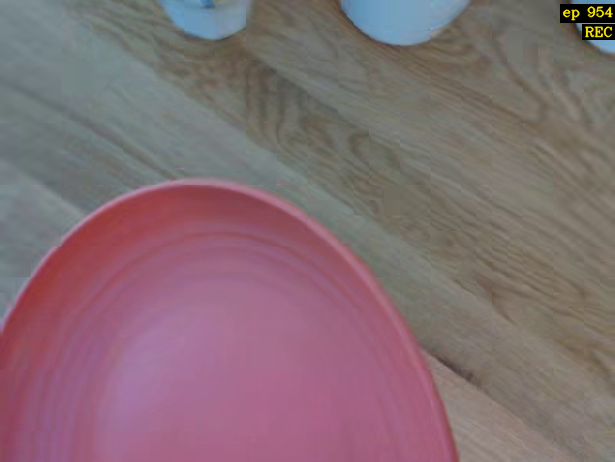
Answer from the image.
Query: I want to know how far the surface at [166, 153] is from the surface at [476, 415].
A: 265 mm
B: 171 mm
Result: A
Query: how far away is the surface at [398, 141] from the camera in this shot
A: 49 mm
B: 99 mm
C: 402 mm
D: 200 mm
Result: C
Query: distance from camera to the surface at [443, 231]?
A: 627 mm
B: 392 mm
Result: B
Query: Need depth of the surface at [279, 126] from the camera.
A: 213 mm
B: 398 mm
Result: B
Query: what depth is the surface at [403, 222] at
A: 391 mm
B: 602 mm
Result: A
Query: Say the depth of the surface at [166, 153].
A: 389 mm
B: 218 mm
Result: A
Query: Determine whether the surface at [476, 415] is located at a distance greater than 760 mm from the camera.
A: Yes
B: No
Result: B
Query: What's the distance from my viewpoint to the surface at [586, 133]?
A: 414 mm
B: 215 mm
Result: A
